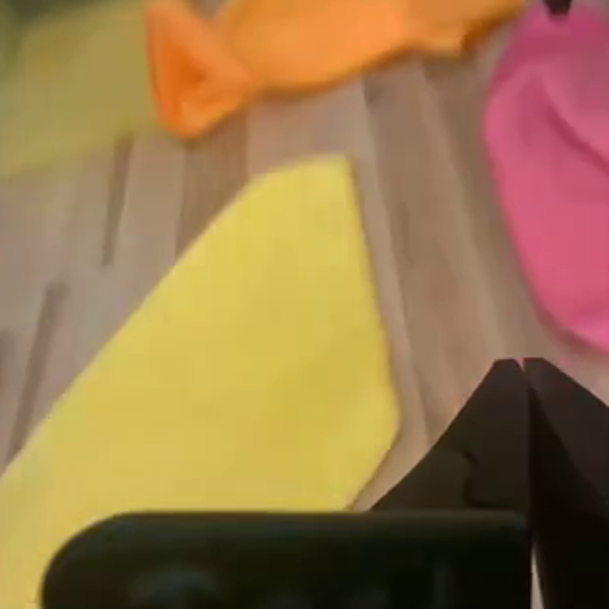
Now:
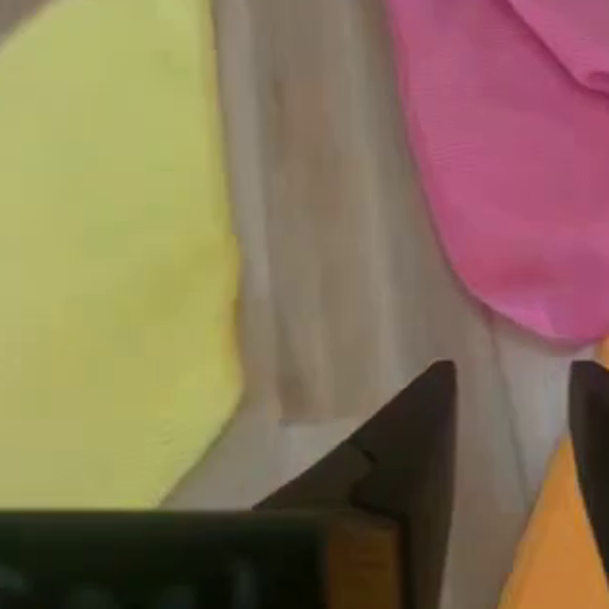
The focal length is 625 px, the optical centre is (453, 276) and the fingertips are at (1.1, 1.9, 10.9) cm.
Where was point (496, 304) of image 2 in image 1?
[579, 334]
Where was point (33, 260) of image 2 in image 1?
[243, 356]
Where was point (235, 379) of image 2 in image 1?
[394, 415]
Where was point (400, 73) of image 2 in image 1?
[495, 190]
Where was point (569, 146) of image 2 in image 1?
out of view
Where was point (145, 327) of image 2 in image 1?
[326, 389]
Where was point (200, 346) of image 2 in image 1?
[367, 395]
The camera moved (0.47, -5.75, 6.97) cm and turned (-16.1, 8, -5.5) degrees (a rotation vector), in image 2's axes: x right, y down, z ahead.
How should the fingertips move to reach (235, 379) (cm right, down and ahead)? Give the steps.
In image 1: (394, 415)
Lens distortion: small
Without the rotation = (394, 415) rotated by (16.1, -8, 5.5) degrees = (301, 228)
Parallax in y = 228 - 379 = -151 px
Pixels from centre = 228 - 276 = -48 px
Depth = (focal length · move down - pixels from centre · move ahead) / parallax = (625 · (-5.75) - (-48) · 6.97) / (-151) = (-3593.75 - (-334.56)) / (-151) = -3259.19 / (-151) = 21.6 cm
Right of the camera = (x - centre x) · depth / focal length = (235 - 453) · 21.6 / 625 = -7.5 cm
Down from the camera = (y - centre y) · depth / focal length = (379 - 276) · 21.6 / 625 = 3.6 cm
Offset = (right, down, depth) - fingertips = (-7.5, 3.6, 21.6) - (1.1, 1.9, 10.9) = (-8.6, 1.7, 10.7) cm
Would the fingertips close on that exact spot? no
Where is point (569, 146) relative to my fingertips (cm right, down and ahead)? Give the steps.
In image 1: out of view, so can't triangulate
Depth by eye ≈ 24.7 cm
Right of the camera = (x - centre x) · depth / focal length = (569 - 453) · 24.7 / 625 = 4.6 cm
Down from the camera = (y - centre y) · depth / focal length = (146 - 276) · 24.7 / 625 = -5.1 cm
Offset = (right, down, depth) - fingertips = (4.6, -5.1, 24.7) - (1.1, 1.9, 10.9) = (3.5, -7.0, 13.8) cm
Would the fingertips close on that exact spot? no
